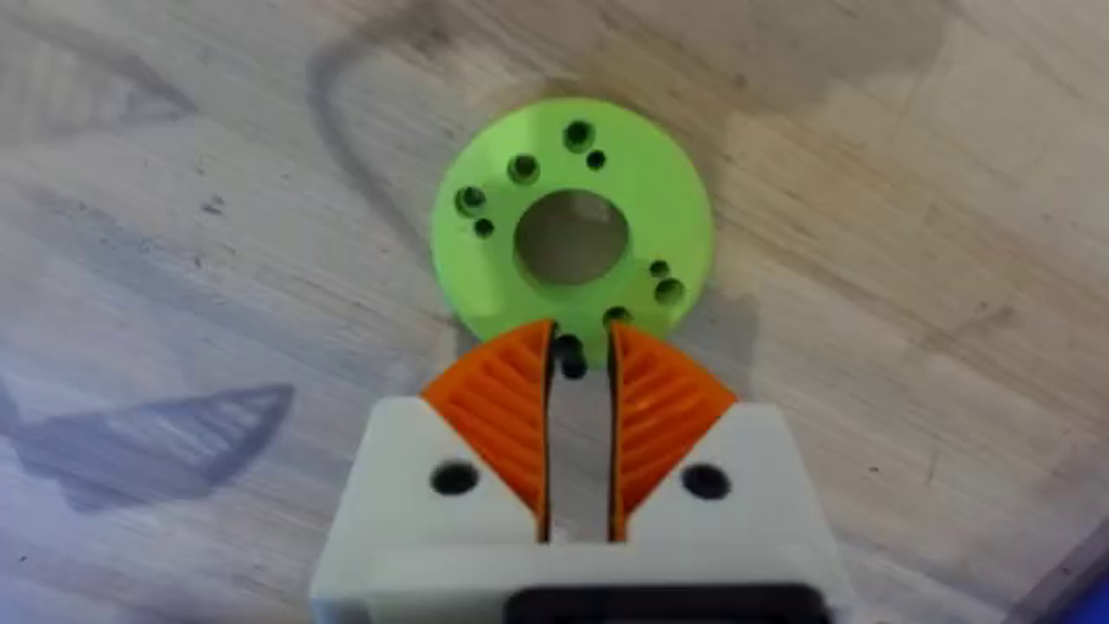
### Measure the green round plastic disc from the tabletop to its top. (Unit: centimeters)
About 2.0 centimetres

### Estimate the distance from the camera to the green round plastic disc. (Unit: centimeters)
About 19.5 centimetres

